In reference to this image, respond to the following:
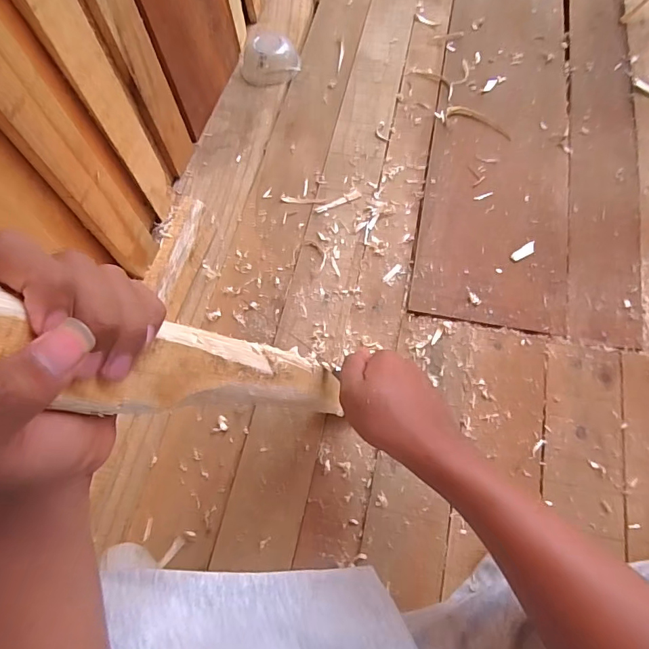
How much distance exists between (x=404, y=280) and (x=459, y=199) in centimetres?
14.4

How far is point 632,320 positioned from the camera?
546 mm

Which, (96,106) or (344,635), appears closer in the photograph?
(344,635)

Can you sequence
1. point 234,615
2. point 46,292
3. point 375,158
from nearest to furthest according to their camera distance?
1. point 46,292
2. point 234,615
3. point 375,158

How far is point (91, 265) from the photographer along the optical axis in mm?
193

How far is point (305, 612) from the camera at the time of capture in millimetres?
351

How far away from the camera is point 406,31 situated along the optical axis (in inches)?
30.74

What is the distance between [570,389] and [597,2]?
2.346 feet

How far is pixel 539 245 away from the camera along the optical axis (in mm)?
591

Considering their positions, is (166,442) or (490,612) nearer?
(490,612)

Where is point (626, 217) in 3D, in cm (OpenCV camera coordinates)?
(40.1, -14.3, 60.0)

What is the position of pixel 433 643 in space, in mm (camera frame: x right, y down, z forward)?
(84, 246, 348)

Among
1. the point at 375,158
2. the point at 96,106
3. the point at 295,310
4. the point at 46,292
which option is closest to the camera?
the point at 46,292

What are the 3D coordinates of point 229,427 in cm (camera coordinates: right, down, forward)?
(-10.9, 11.9, 52.0)

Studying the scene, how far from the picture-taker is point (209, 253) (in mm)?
607

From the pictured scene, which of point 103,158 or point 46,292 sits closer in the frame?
point 46,292

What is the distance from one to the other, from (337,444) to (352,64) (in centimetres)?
61.5

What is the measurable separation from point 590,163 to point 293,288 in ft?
1.482

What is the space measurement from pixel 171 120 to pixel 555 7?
685 millimetres

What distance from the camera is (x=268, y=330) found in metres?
0.565

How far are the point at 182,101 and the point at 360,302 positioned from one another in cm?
38.6

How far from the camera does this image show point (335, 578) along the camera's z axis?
0.378 m

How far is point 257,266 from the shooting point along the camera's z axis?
1.969 feet
